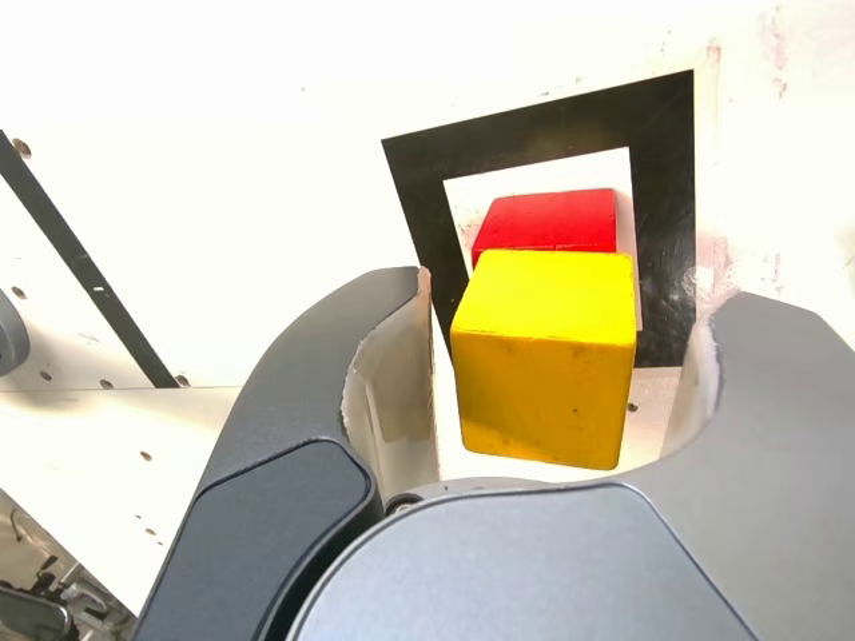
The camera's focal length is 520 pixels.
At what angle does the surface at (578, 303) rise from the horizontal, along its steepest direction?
~89 deg.
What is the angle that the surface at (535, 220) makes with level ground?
~88 deg.
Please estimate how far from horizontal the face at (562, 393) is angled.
~9 deg.
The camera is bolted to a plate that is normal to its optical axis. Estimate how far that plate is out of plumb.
~51 deg.
